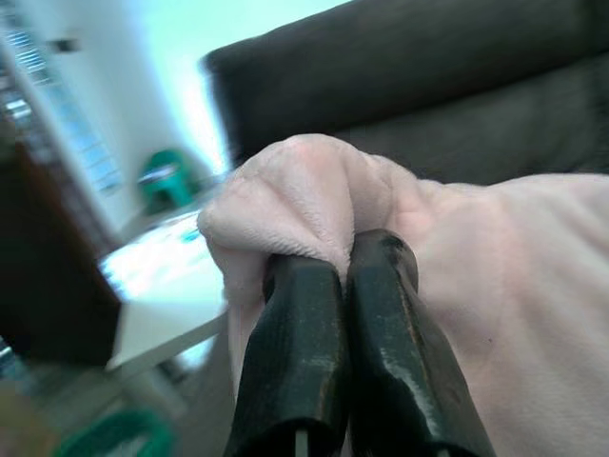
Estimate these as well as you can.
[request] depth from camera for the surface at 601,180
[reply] roughly 12.0 cm
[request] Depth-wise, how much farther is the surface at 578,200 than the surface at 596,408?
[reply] roughly 3.4 cm
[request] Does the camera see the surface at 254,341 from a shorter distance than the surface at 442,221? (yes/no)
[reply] yes
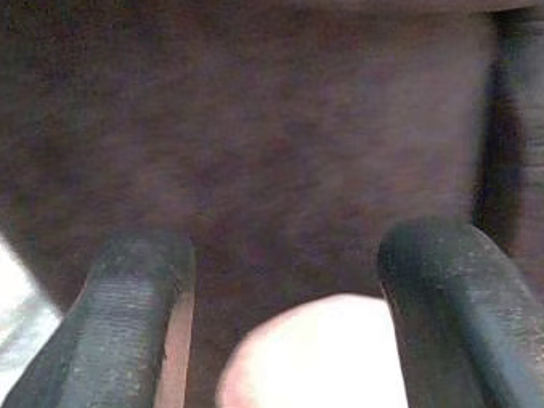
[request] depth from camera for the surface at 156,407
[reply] roughly 6.0 cm
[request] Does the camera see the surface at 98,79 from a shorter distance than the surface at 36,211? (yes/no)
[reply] yes
